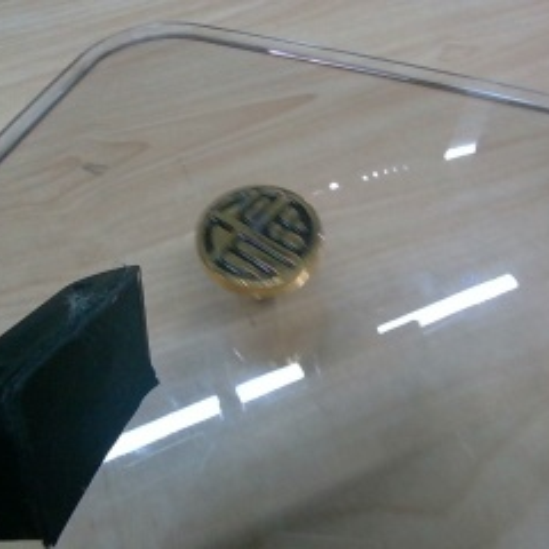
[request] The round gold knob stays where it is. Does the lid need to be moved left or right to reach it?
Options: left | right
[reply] left
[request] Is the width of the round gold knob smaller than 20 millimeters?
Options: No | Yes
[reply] No
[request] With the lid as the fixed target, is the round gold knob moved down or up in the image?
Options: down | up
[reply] down
